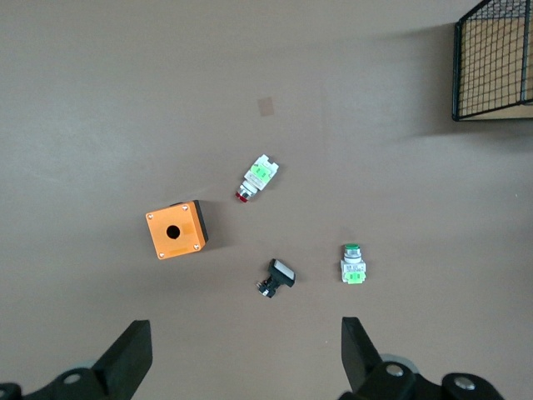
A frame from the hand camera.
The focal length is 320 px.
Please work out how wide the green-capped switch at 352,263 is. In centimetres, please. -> approximately 4.1 cm
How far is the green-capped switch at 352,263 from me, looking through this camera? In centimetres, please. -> approximately 54.1 cm
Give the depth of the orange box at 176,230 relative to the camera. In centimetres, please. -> approximately 51.4 cm
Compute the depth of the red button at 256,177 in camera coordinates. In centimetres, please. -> approximately 52.7 cm
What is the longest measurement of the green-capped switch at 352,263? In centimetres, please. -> approximately 6.6 cm
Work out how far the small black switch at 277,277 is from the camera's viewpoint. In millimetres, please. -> approximately 544 mm
